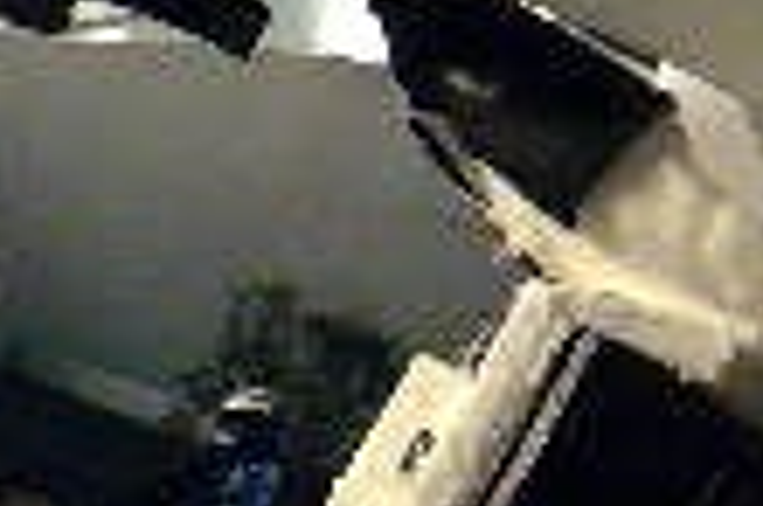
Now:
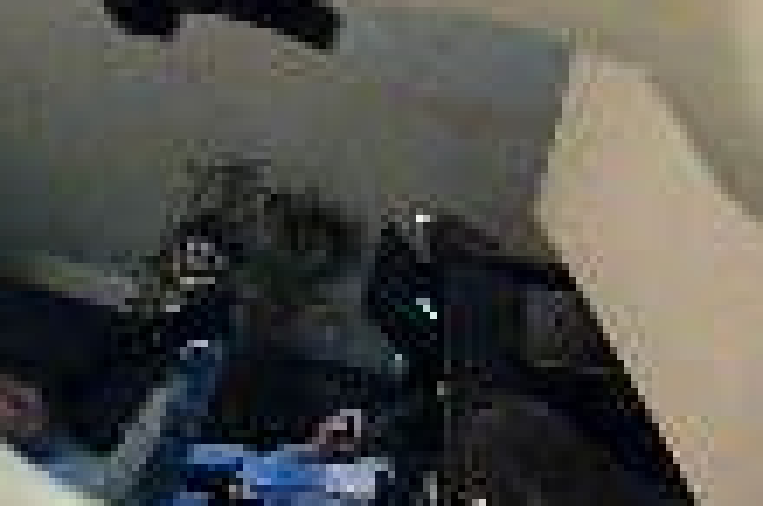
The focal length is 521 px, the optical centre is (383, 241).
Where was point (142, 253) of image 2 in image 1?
[182, 368]
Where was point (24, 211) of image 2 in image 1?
[62, 318]
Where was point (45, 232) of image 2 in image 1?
[82, 340]
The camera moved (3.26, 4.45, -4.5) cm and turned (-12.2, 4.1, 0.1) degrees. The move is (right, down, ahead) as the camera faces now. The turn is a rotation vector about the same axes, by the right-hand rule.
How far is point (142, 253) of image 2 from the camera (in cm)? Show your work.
Match in image 1: (182, 368)
Lens distortion: too large to triangulate
Depth ≈ 221.5 cm
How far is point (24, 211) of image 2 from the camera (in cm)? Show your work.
Match in image 1: (62, 318)
Lens distortion: too large to triangulate
Depth ≈ 219.2 cm
